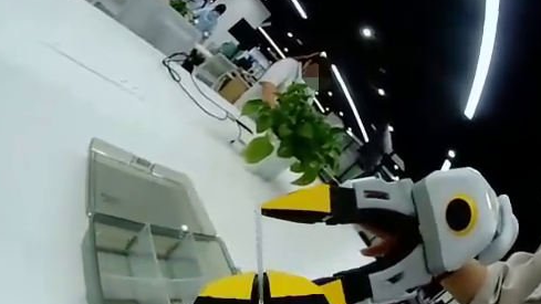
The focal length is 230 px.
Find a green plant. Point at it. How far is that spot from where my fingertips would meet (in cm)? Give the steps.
Where the fingertips would meet: at (265, 278), depth ≈ 11.6 cm
Green plant: at (311, 142), depth ≈ 67.1 cm
Ahead = object depth - fingertip depth = 67.1 - 11.6 = 55.5 cm
Right of the fingertips ≈ 15.1 cm
Down from the fingertips ≈ -13.9 cm
Total distance = √(ahead² + right² + down²) = √(55.5² + 15.1² + (-13.9)²) = 59.2 cm
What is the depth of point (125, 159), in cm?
26.0
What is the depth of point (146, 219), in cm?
22.3
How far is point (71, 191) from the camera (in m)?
0.187
